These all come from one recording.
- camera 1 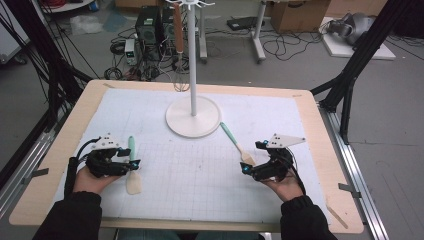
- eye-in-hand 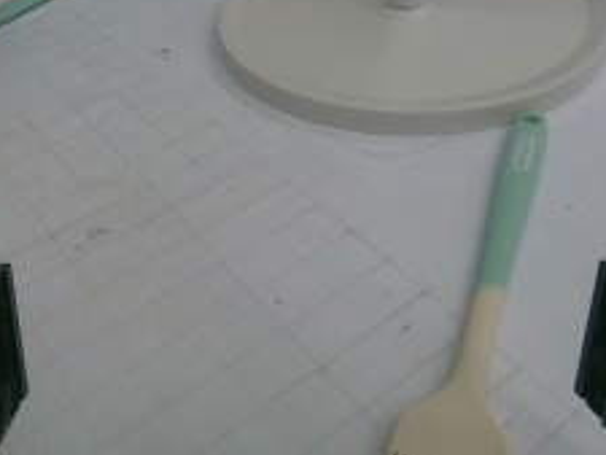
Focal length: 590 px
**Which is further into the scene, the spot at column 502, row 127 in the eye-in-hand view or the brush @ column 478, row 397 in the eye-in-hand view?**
spot at column 502, row 127 in the eye-in-hand view

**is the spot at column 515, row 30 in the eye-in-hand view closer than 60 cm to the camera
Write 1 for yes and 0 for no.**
1

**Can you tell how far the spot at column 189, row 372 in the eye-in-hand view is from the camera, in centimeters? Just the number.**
18.7

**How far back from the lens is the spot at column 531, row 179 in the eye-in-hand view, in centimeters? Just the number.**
24.0

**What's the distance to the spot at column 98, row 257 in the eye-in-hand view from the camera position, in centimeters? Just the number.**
22.5

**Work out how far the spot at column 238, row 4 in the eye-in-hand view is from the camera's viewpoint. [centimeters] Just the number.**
34.9

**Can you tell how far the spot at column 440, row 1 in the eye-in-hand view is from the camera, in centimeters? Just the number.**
33.5

